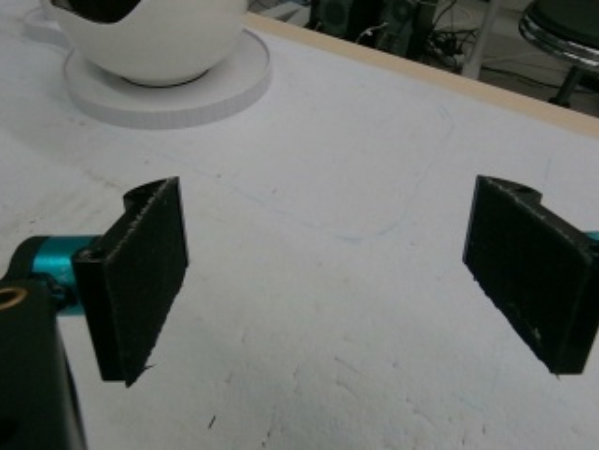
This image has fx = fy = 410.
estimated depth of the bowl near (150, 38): 250 millimeters
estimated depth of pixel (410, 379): 176 millimeters
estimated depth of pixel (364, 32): 1550 millimeters
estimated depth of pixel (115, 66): 274 millimeters
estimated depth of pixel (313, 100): 326 millimeters
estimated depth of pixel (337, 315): 195 millimeters
